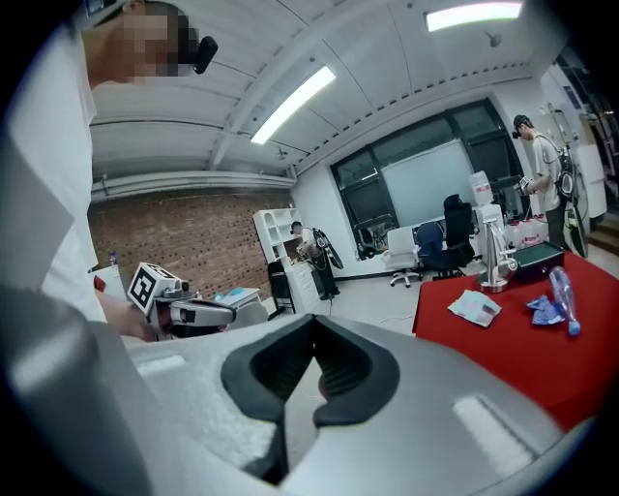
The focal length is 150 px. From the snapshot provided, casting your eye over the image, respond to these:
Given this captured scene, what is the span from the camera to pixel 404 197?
240.5 centimetres

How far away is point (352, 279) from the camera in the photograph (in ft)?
10.034

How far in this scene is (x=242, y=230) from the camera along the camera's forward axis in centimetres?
242.0

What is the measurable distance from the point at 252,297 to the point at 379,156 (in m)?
3.314

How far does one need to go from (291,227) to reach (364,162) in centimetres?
200.1

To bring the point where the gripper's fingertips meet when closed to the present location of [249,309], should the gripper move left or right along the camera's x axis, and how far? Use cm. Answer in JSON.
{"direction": "left", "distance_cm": 55.2}

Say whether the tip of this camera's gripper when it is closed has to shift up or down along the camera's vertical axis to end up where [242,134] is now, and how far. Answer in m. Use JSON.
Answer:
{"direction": "up", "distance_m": 1.620}

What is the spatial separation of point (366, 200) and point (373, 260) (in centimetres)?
123.3

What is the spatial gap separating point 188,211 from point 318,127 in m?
2.501

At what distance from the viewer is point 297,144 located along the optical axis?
2426 millimetres

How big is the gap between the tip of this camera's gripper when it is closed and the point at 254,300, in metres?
2.010

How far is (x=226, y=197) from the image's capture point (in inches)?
90.67

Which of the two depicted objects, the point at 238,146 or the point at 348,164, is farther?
the point at 348,164

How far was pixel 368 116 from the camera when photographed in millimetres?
2022

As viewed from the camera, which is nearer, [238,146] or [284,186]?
[238,146]

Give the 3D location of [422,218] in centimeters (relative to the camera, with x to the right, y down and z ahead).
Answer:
(200.8, -46.4, 230.4)

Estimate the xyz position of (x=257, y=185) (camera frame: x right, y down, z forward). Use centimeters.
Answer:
(-109.6, -115.9, 269.8)

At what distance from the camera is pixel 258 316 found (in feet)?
4.103

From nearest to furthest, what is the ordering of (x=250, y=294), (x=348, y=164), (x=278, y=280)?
(x=250, y=294) → (x=278, y=280) → (x=348, y=164)

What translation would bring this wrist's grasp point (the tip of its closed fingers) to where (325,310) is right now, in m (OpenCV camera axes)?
(0.205, 0.993, 2.062)

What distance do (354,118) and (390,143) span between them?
86.3cm

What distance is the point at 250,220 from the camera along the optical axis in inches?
100.98

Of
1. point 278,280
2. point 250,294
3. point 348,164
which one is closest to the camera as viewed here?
point 250,294

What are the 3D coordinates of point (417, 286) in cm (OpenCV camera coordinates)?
(153.4, 62.5, 183.8)

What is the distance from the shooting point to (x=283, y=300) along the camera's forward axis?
2.491 meters

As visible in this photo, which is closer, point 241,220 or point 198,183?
point 198,183

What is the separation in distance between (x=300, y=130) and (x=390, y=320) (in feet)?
9.881
